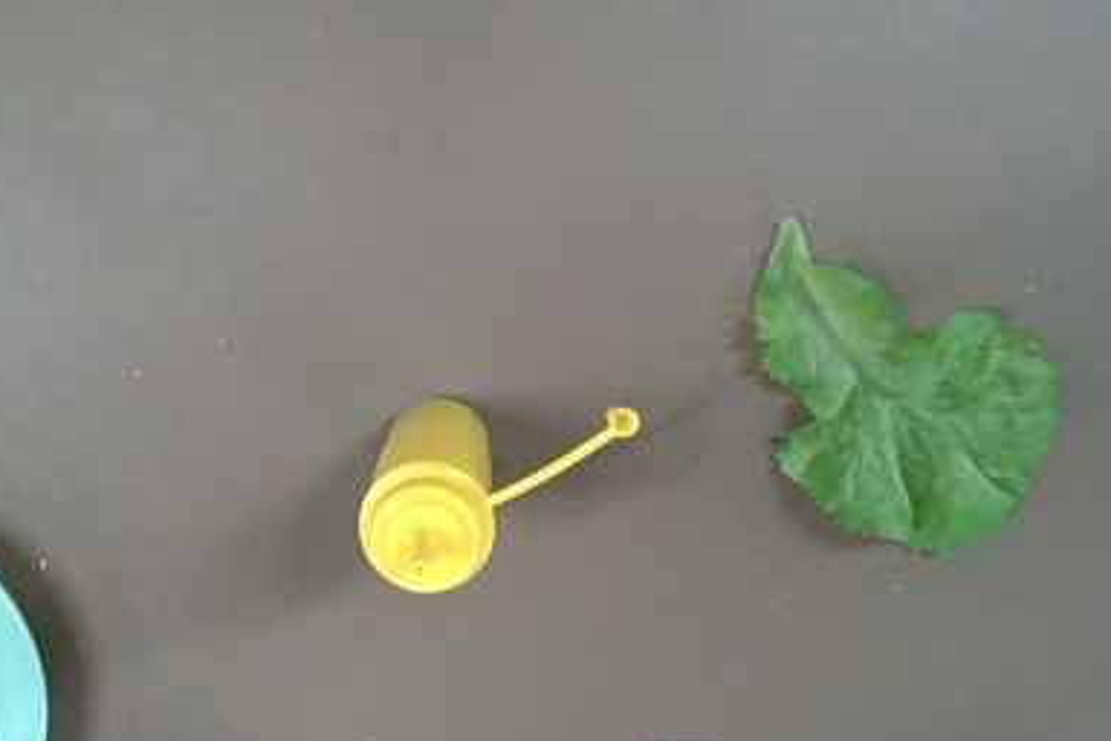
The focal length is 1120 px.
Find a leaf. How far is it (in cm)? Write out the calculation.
Pixel: (924, 441)
Edges: (764, 347), (1031, 473)
Apparent size = sqrt((1031 - 764)**2 + (473 - 347)**2) = 295 px
Real size ~ 13.8 cm
Distance from the camera = focal length * real size / apparent size = 1120 * 13.8 / 295 = 52.4 cm
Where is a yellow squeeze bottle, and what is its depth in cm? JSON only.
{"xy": [429, 507], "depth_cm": 37.8}
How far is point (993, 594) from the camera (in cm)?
52.6
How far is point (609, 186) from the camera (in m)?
0.507
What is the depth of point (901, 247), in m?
0.505
